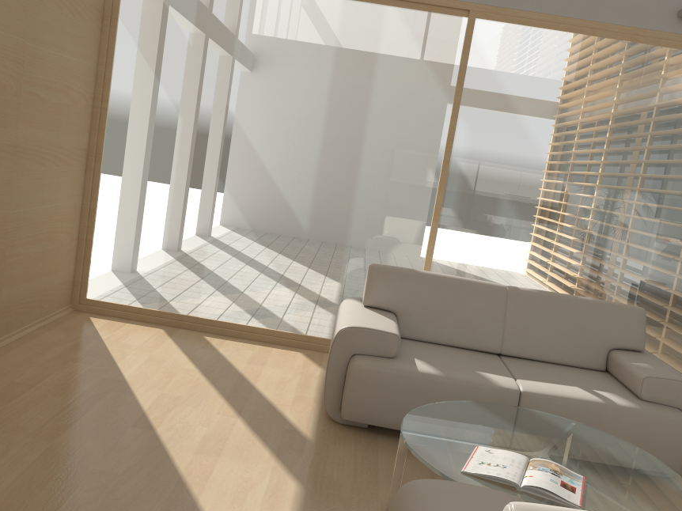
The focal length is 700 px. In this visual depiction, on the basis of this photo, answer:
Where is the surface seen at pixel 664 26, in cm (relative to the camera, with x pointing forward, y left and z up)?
(498, -228, 161)

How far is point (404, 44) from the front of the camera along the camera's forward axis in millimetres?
5080

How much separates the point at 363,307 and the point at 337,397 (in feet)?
2.25

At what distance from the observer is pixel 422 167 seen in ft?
17.0

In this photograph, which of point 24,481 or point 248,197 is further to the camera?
point 248,197

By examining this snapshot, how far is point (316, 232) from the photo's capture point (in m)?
5.27

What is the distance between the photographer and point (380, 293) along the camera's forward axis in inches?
173

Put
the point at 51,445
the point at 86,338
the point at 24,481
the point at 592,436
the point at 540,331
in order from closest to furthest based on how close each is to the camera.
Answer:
1. the point at 24,481
2. the point at 51,445
3. the point at 592,436
4. the point at 540,331
5. the point at 86,338

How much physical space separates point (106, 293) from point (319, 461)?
106 inches

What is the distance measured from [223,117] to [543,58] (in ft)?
7.73

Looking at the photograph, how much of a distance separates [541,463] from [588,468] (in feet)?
0.87

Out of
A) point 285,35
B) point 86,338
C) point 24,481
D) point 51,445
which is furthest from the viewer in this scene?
point 285,35

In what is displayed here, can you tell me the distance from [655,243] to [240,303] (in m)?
3.11

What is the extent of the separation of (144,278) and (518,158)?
2.95 metres

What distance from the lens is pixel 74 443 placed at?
3.19 m

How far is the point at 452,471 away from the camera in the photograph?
105 inches

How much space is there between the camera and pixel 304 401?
422cm

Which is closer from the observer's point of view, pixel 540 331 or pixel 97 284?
pixel 540 331

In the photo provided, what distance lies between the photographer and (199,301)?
5.38 metres

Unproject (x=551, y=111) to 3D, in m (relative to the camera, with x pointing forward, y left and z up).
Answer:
(5.08, -1.52, 1.04)

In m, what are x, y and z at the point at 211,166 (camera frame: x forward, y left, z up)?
(5.24, 0.97, 0.67)

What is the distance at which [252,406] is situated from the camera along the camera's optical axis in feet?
13.1

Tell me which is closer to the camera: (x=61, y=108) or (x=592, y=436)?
(x=592, y=436)
